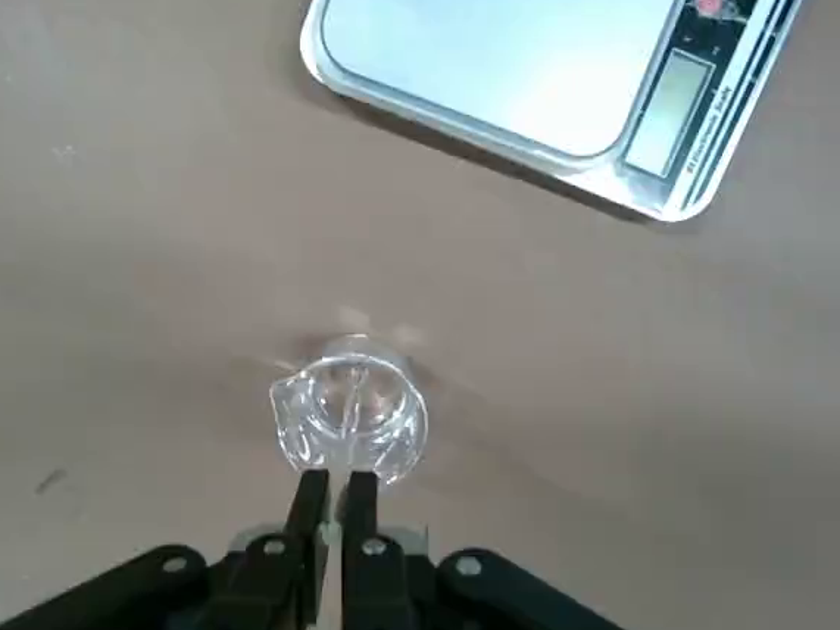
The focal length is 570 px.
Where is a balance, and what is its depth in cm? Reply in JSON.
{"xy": [515, 44], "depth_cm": 24.4}
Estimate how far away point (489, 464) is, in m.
0.302
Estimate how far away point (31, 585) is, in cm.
31.4
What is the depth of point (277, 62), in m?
0.278
